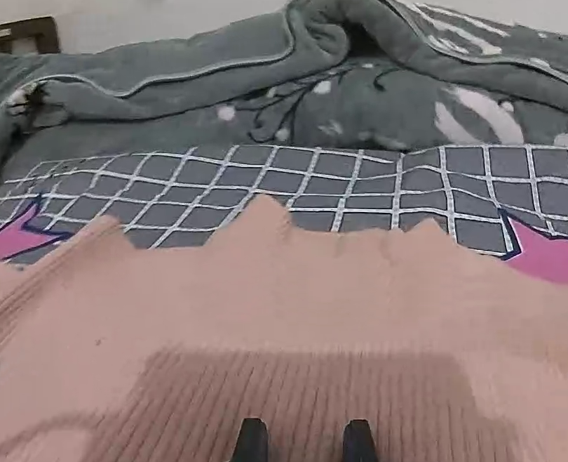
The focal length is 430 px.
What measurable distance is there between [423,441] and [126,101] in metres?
0.504

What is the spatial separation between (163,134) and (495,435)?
0.465 m

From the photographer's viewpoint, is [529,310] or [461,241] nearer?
[529,310]

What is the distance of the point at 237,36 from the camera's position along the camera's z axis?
1.750ft

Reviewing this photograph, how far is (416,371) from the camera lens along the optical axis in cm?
13.9

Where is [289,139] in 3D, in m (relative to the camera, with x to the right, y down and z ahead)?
(0.005, -0.101, 0.467)

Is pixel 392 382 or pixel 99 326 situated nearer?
pixel 392 382

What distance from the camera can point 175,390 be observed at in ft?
0.431

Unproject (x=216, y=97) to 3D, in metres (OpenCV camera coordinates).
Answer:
(-0.078, -0.157, 0.481)

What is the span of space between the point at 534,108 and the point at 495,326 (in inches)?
12.87

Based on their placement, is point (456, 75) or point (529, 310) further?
point (456, 75)

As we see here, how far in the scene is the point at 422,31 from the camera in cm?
43.9

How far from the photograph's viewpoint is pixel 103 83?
51.9cm

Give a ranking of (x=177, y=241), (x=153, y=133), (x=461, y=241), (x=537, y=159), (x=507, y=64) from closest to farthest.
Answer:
(x=461, y=241) < (x=177, y=241) < (x=537, y=159) < (x=507, y=64) < (x=153, y=133)

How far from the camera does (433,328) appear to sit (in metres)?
0.165

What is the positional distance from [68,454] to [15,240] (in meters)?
0.302

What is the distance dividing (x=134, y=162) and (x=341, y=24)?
0.271 metres

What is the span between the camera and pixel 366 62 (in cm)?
45.9

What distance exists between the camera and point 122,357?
0.480 ft

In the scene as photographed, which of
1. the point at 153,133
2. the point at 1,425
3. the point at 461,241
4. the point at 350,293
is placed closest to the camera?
the point at 1,425

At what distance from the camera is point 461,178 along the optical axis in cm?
35.8

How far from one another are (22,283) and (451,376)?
0.678 ft

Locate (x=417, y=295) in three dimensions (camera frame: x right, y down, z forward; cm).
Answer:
(6.2, 2.9, 19.3)
